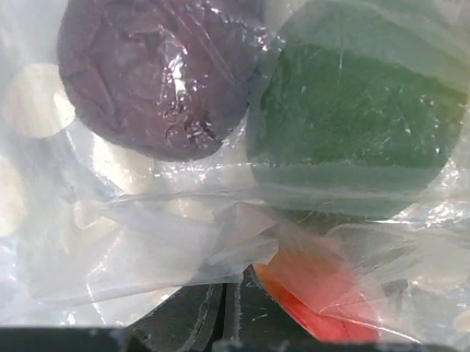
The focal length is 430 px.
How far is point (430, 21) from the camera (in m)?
0.148
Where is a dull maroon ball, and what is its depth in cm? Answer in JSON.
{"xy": [161, 31], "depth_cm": 13.3}
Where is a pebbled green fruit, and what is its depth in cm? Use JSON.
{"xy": [355, 120], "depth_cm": 15.8}
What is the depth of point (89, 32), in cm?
13.9
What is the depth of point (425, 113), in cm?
15.5
